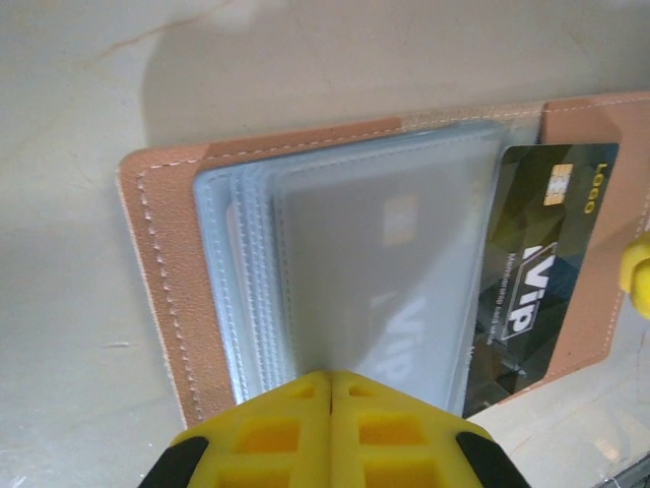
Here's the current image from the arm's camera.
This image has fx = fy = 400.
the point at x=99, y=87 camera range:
6.6 centimetres
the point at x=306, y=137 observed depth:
8.3 centimetres
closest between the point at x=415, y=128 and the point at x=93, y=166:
the point at x=93, y=166
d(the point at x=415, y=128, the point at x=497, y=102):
2.6 centimetres
